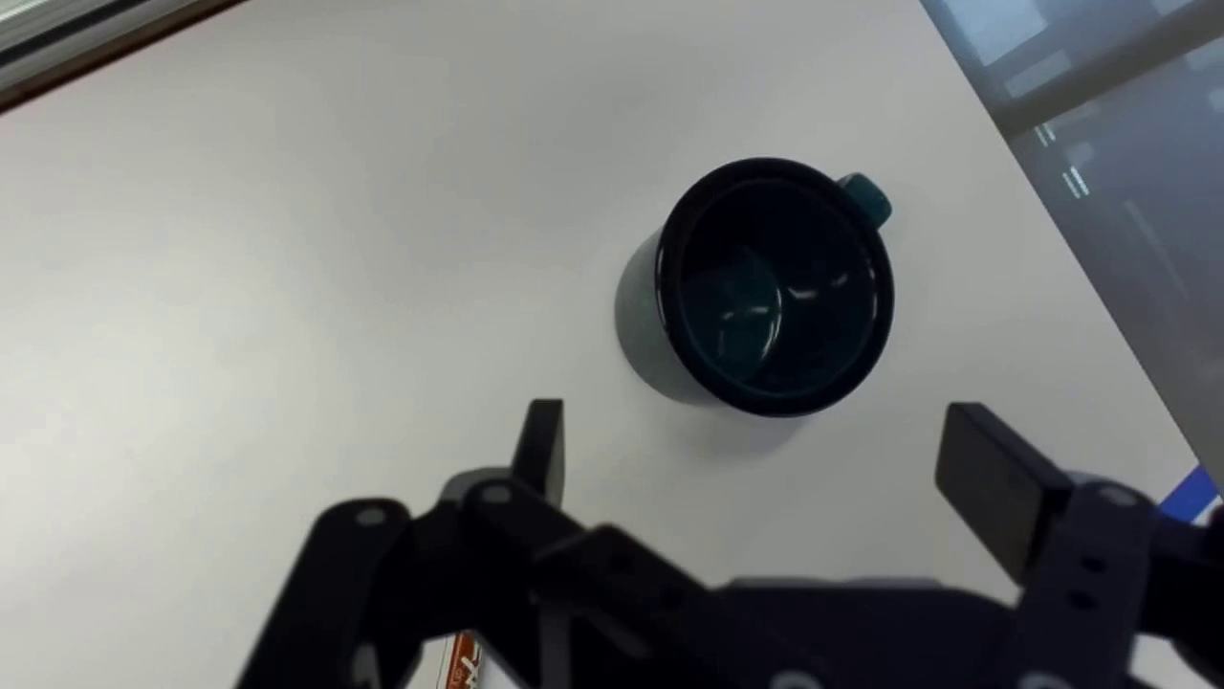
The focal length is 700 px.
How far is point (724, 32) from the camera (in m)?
0.388
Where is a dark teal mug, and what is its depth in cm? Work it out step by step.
Position in the image: (754, 290)
Edges: (629, 261), (892, 309)
Span in pixels = √((892 - 629)² + (309 - 261)²) = 267 px
Physical span ≈ 12.8 cm
Distance = focal length × physical span / span in pixels = 700 × 12.8 / 267 = 33.6 cm
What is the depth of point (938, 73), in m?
0.419
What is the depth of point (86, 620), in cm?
29.5
